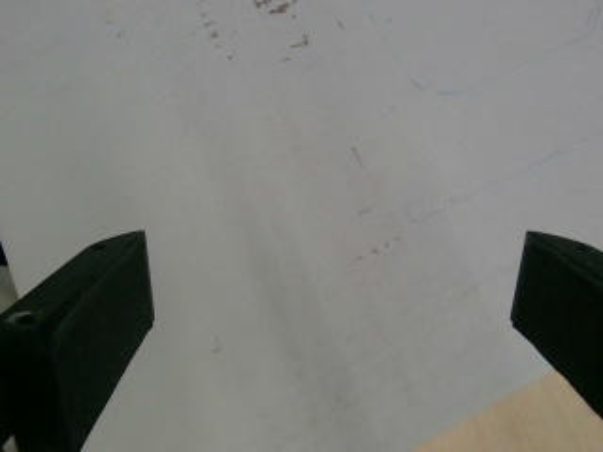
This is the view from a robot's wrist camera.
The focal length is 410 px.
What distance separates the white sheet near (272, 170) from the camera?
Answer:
Depth: 27.9 cm.
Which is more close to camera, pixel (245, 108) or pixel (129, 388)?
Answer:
Pixel (129, 388) is the nearer one.
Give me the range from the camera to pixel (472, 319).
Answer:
About 26.4 cm.
